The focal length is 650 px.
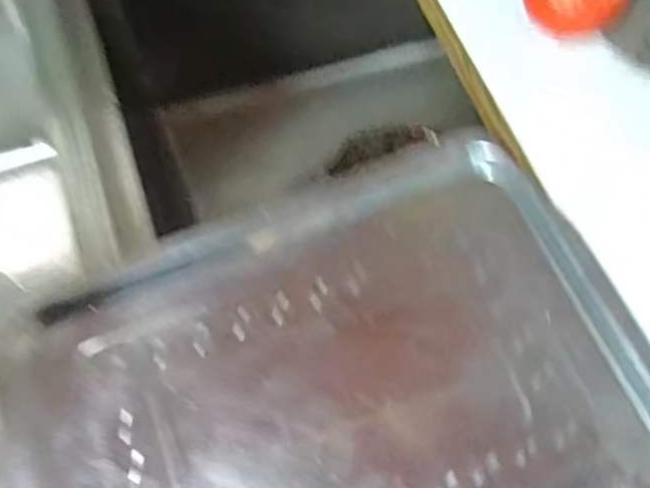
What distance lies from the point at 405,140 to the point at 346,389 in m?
0.17

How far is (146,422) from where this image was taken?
0.37 m

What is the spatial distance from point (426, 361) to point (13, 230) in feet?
1.77

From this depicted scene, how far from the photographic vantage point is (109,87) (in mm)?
487

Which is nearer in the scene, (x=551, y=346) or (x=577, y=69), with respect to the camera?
(x=551, y=346)

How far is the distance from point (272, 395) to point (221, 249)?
0.10m

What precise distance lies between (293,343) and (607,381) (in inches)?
7.14

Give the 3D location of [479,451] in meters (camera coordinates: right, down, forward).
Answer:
(0.086, 0.116, 0.348)

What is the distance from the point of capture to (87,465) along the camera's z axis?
0.35 metres

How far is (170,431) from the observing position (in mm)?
363

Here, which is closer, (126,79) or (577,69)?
(577,69)

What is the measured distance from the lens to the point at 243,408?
0.37m

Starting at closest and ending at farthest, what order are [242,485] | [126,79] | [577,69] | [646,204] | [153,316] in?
[242,485] → [153,316] → [646,204] → [577,69] → [126,79]

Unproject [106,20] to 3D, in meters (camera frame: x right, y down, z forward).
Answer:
(-0.196, -0.198, 0.630)

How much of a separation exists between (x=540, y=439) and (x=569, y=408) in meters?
0.02

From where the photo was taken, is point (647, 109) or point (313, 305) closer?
point (313, 305)

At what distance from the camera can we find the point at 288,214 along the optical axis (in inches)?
16.51

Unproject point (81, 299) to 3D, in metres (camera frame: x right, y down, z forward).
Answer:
(-0.145, 0.035, 0.397)

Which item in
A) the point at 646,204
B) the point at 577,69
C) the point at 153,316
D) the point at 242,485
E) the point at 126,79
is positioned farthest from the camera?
the point at 126,79

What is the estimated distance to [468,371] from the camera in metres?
0.37

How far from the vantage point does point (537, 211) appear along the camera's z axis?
16.08 inches

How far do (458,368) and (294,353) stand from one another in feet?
0.32

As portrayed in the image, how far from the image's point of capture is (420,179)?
42.9 centimetres
